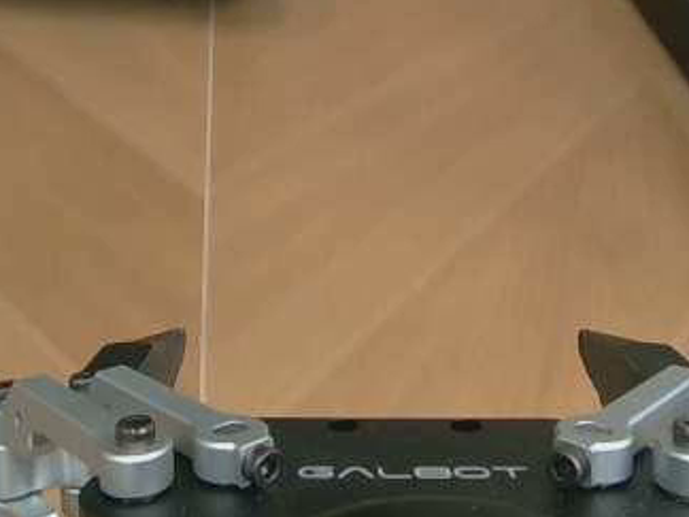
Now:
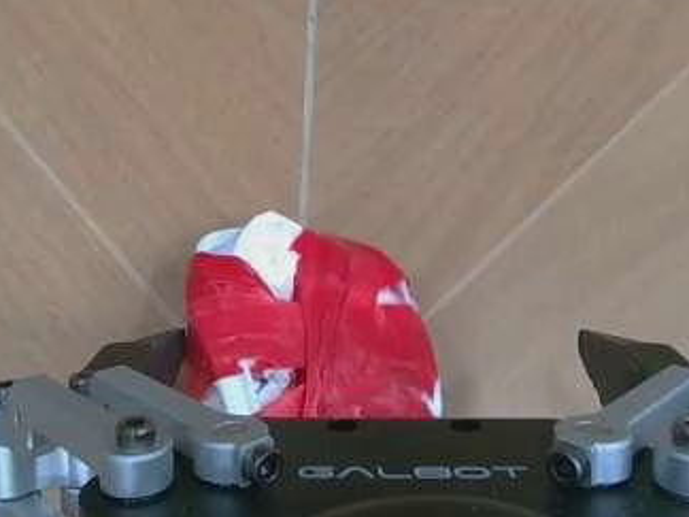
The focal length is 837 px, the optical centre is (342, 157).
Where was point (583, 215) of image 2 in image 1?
out of view
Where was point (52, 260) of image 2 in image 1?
out of view
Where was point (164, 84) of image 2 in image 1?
out of view
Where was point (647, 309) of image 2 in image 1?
out of view
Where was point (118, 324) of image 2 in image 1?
out of view
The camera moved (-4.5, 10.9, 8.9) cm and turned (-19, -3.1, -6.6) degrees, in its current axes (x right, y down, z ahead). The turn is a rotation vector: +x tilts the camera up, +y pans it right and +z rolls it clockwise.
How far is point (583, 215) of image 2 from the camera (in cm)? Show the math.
Match in image 1: out of view, so can't triangulate
Estimated depth ~ 27.5 cm
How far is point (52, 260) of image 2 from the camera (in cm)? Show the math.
Match in image 1: out of view, so can't triangulate
Estimated depth ~ 23.4 cm
